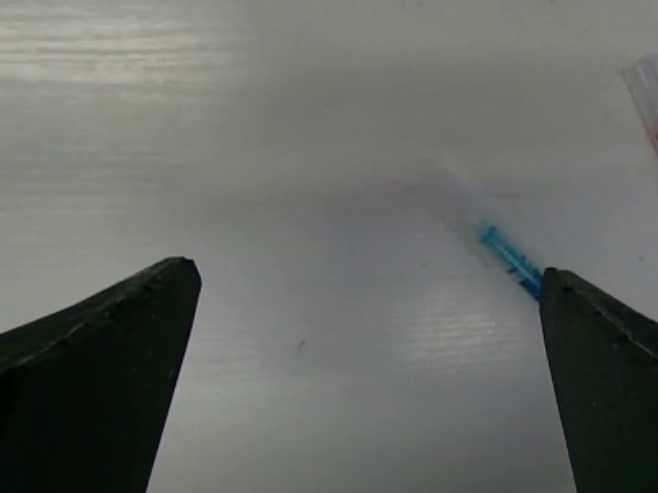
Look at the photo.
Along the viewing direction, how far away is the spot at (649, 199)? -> About 254 mm.
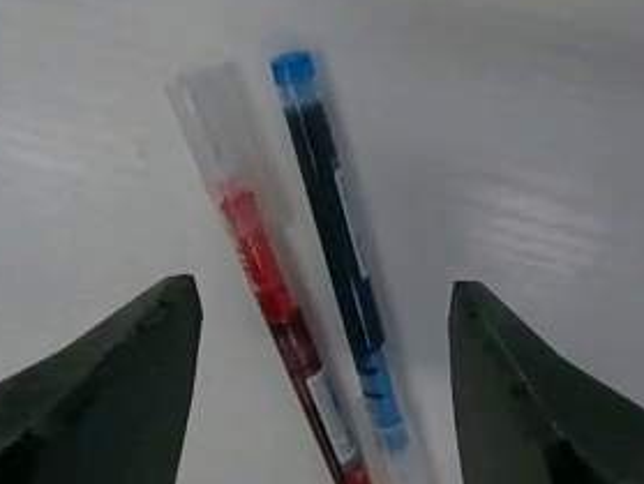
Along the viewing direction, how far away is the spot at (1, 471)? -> About 75 mm.
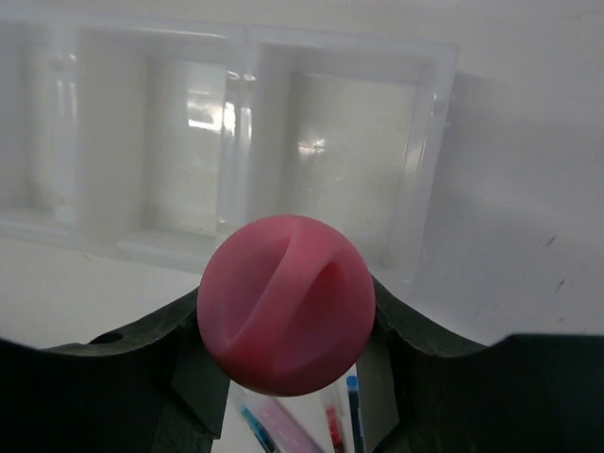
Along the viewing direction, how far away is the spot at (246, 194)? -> About 232 mm.
